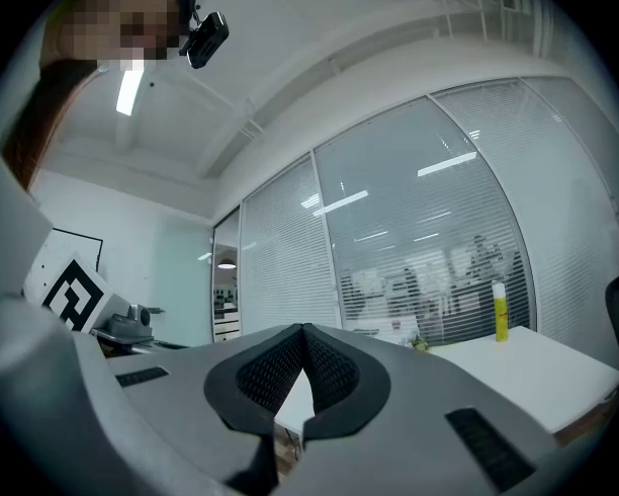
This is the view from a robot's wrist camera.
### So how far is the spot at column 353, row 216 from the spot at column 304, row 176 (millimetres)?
608 millimetres.

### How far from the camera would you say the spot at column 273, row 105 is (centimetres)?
168.1 centimetres.

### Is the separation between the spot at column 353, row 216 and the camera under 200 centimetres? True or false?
True.

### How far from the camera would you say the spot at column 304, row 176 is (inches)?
48.8 inches.

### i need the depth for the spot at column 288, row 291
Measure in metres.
1.104 metres.

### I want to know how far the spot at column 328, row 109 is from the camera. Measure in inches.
49.0 inches.

